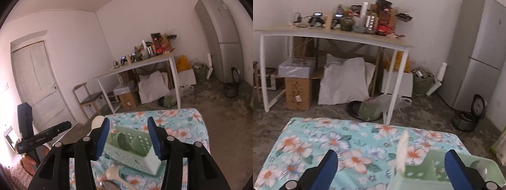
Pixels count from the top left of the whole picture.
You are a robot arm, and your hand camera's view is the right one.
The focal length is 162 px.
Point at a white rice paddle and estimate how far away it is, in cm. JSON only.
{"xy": [402, 152], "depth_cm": 19.0}
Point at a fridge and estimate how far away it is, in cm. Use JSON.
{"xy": [481, 52], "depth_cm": 165.0}
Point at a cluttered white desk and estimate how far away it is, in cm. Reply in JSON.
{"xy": [336, 34], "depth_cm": 90.7}
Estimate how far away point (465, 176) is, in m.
0.08
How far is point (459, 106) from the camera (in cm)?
197.6
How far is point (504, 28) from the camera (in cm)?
148.8
